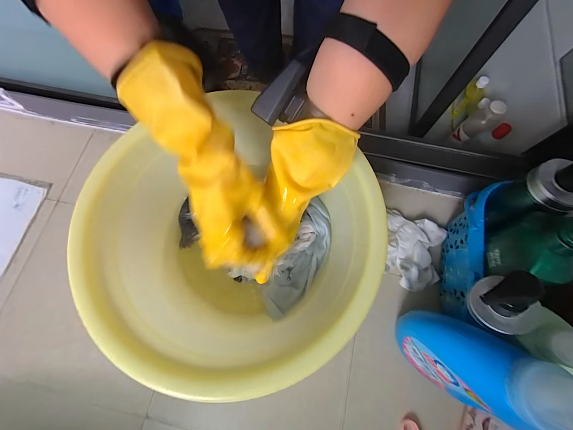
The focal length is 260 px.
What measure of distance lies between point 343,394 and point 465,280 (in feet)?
0.828

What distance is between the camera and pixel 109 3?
206mm

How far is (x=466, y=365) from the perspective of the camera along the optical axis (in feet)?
0.916

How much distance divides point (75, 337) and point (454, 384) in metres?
0.584

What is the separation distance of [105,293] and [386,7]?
0.410 m

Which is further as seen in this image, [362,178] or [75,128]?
[75,128]

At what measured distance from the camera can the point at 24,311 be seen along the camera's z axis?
44.8 centimetres

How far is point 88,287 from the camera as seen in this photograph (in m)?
0.300

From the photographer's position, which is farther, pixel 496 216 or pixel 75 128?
pixel 75 128

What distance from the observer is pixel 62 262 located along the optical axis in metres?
0.482

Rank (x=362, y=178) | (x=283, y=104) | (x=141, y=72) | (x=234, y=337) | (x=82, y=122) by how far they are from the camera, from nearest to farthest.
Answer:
(x=141, y=72)
(x=283, y=104)
(x=362, y=178)
(x=234, y=337)
(x=82, y=122)

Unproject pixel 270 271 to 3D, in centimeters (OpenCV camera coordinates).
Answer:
(-2.1, 7.2, 32.9)

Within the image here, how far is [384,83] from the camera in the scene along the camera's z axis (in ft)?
0.776

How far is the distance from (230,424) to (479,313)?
38.8 centimetres

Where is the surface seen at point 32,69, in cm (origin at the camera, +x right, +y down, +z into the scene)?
(-87.0, -49.7, 88.2)

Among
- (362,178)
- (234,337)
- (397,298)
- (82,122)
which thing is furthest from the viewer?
(82,122)

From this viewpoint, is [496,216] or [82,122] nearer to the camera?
[496,216]

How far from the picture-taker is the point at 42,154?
53.1 centimetres

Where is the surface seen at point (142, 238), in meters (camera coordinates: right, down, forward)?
(-0.225, 0.036, 0.401)

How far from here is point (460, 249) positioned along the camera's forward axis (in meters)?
0.407

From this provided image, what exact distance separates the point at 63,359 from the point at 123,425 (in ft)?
0.502

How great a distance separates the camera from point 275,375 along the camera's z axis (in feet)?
0.897

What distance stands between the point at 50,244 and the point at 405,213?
677 millimetres
